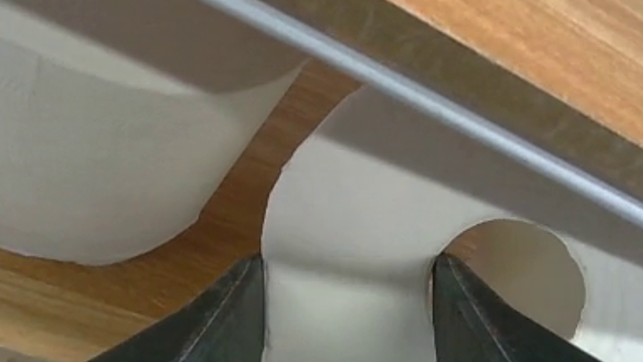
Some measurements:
If you extend the line from the tan paper towel roll at (58, 147) through the white roll at (382, 186) beyond the white roll at (382, 186), does it keep heading left or right horizontally?
Options: left | right
right
If this photo were flipped horizontally, which side of the white roll at (382, 186) would the tan paper towel roll at (58, 147) appear on, left or right?
Options: right | left
right
